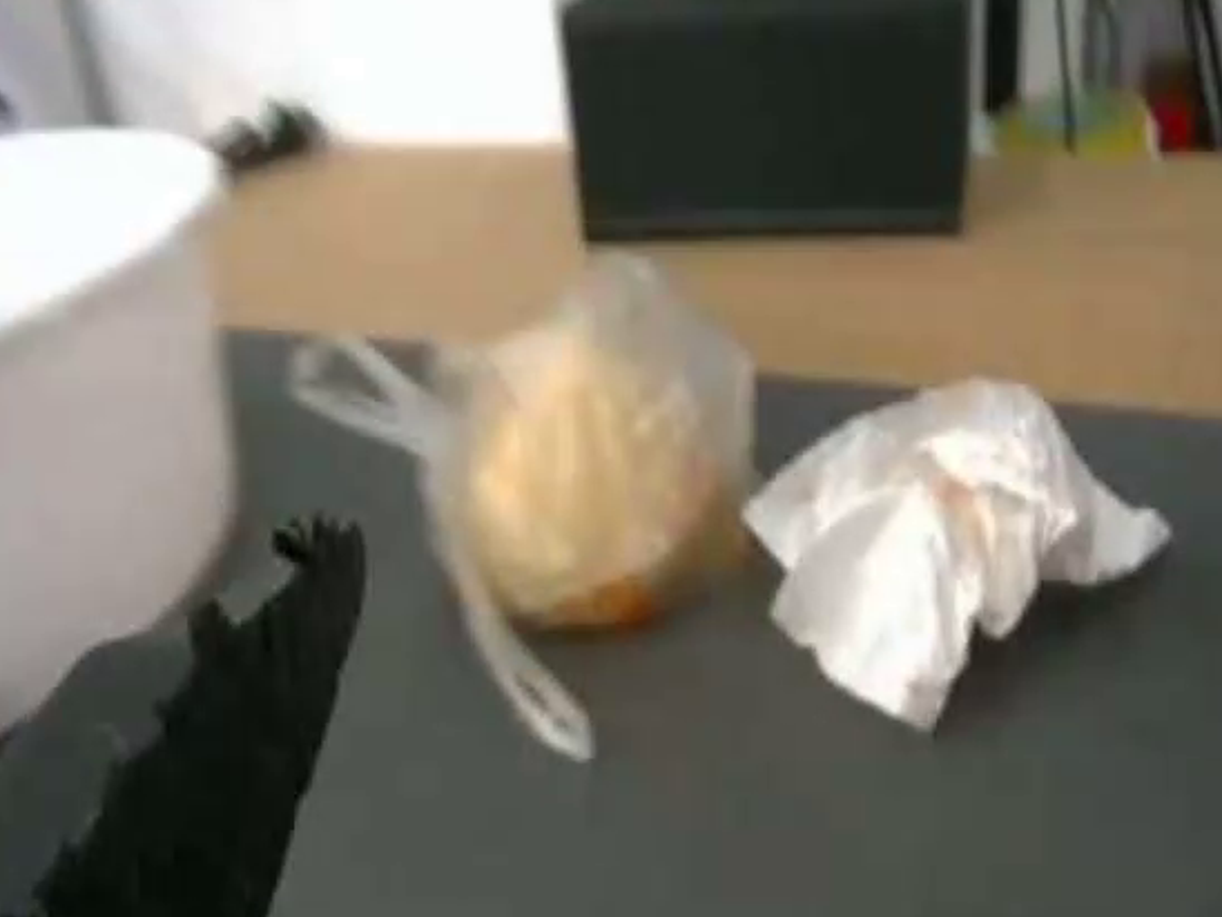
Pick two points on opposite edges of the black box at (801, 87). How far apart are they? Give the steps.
Actual span ≈ 20.0 cm
Opposite edges: (568, 93), (970, 83)
Span in pixels = √((970 − 568)² + (93 − 83)²) = 402 px
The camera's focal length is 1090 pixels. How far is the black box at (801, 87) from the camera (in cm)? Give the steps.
Depth = focal length × actual span ÷ span in pixels = 1090 × 20.0 ÷ 402 = 54.2 cm
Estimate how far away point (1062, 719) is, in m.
0.279
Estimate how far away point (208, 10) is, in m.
0.837
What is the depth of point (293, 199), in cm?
72.2
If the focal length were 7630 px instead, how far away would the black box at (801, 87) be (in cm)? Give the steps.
Depth = focal length × actual span ÷ span in pixels = 7630 × 20.0 ÷ 402 = 379.6 cm
